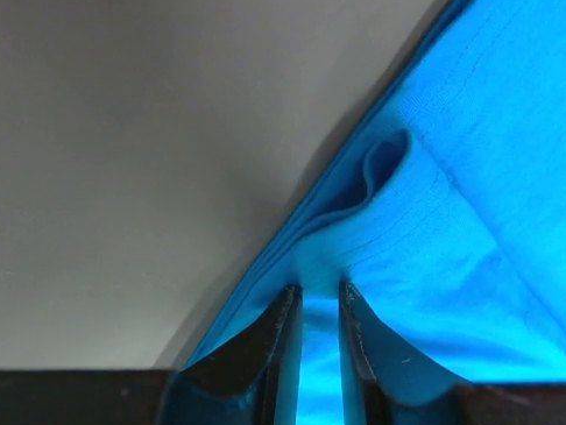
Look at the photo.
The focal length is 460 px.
Give me the depth of pixel x=202, y=23. (Unit: millimeters) Leave out the unit.
104
Need depth of pixel x=494, y=5 from the camera. (Unit: millimeters) Leave out the unit.
119
Let me know whether pixel x=58, y=142 is farther from the camera than 76 mm.
yes
What's the camera's distance to pixel x=431, y=103, in millimeters? Leave out the unit.
127
Estimate the distance that separates pixel x=504, y=40 and pixel x=97, y=254. (Unit: millimeters) Leave out the unit.
126
Are the camera and pixel x=276, y=331 separated by more than 51 mm?
yes
Report the depth value at pixel x=97, y=254. (Unit: millimeters) Leave out the unit.
124
